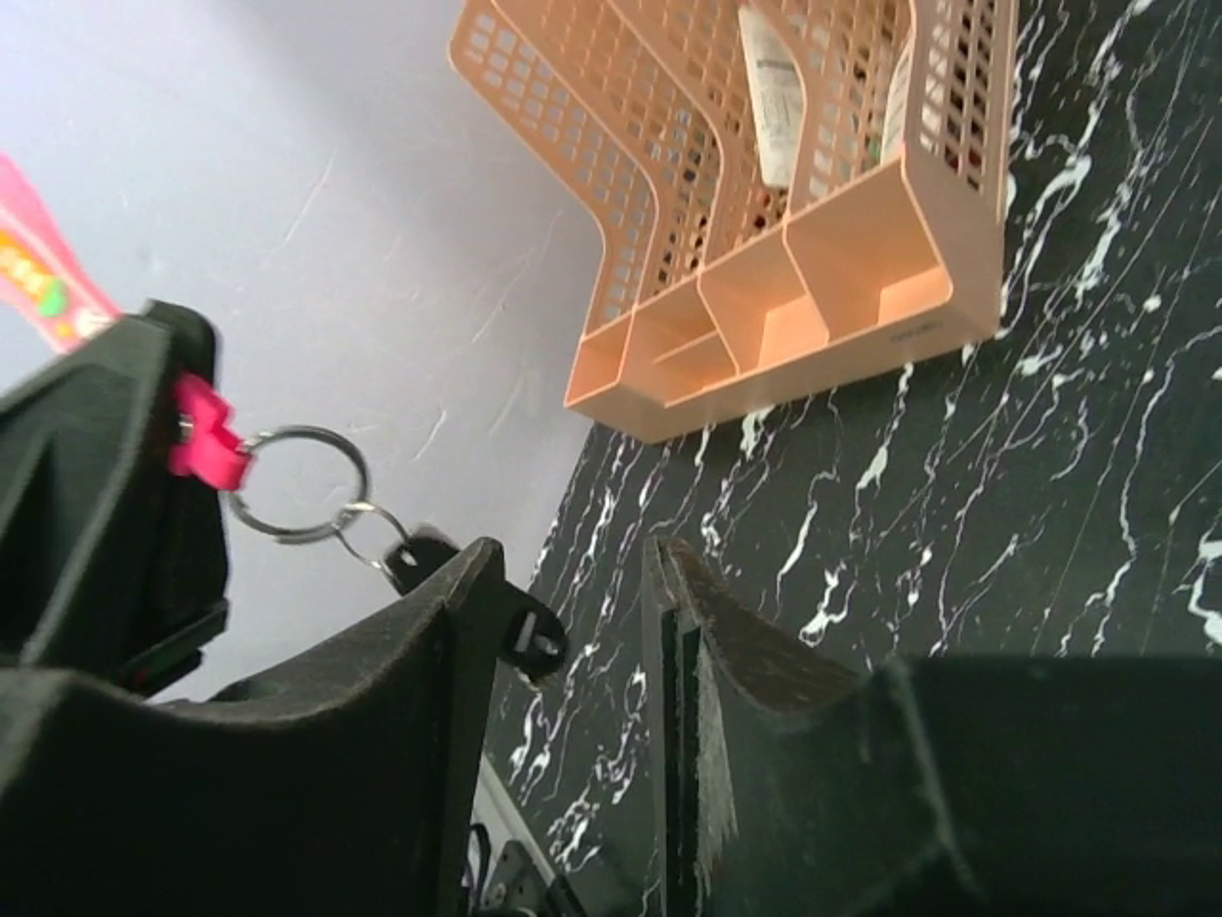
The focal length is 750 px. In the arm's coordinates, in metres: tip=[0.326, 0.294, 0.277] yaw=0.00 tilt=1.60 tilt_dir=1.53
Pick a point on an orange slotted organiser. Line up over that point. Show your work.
Orange slotted organiser: at (745, 295)
Spot straight below the gripper: (1190, 790)
Gap right in the picture: about -0.086 m
Gap up in the picture: about 0.341 m
Picture right, in the arm's axes = (cos(yaw), sin(yaw)) = (cos(0.00), sin(0.00)) = (1.000, 0.000)
Picture up, in the arm's axes = (-sin(yaw), cos(yaw)) = (0.000, 1.000)
Move = gap right * picture right + gap up * picture up = -0.086 * (1.000, 0.000) + 0.341 * (0.000, 1.000) = (-0.086, 0.341) m
Goal = tip + move = (0.326, 0.294) + (-0.086, 0.341) = (0.240, 0.635) m
Length of the move = sqrt((-0.086)^2 + 0.341^2) = 0.352 m
Lined up before the move (within 0.02 m)? 0.352 >= 0.02, so no
